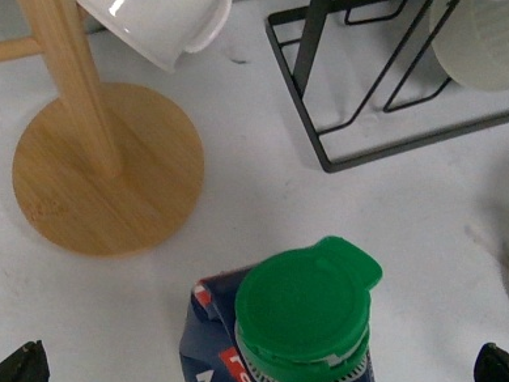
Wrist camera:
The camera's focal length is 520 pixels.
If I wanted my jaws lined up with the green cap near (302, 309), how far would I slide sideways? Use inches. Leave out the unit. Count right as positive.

0.5

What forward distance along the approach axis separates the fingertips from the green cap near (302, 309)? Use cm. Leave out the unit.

1.8

